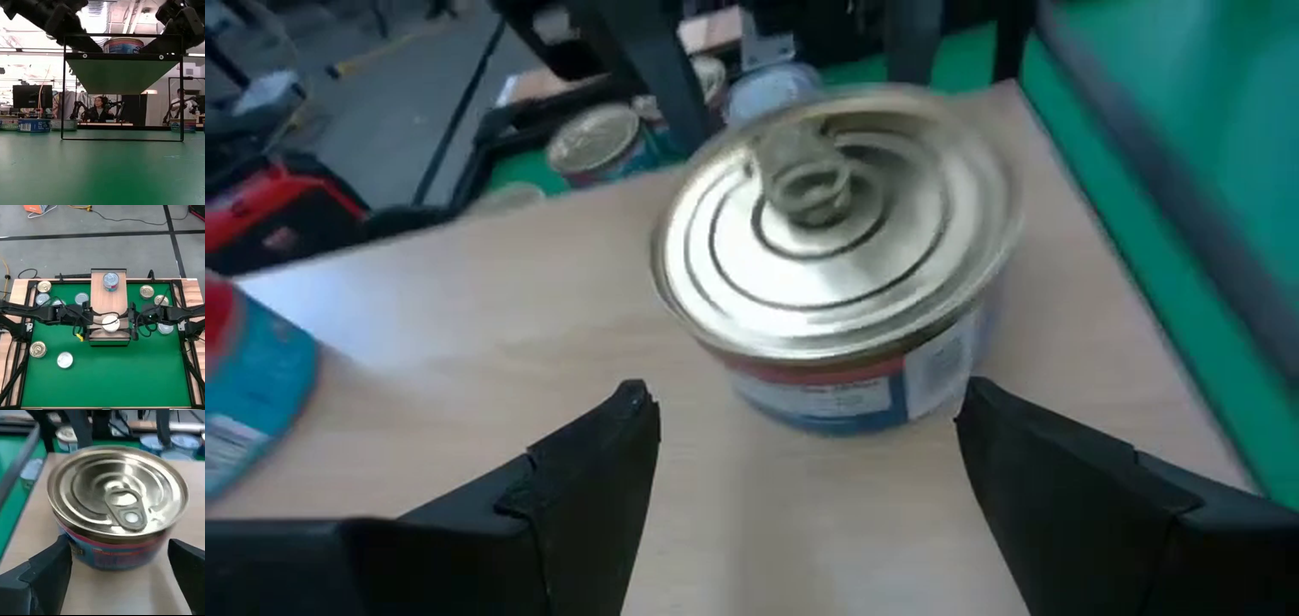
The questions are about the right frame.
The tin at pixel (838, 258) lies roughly 3.6 cm from the fingertips.
